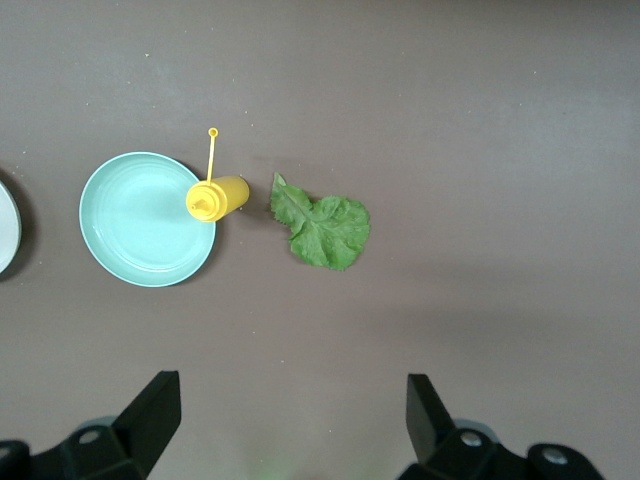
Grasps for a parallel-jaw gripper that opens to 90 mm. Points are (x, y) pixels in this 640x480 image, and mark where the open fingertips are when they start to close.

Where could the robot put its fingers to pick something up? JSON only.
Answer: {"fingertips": [[200, 171], [222, 227]]}

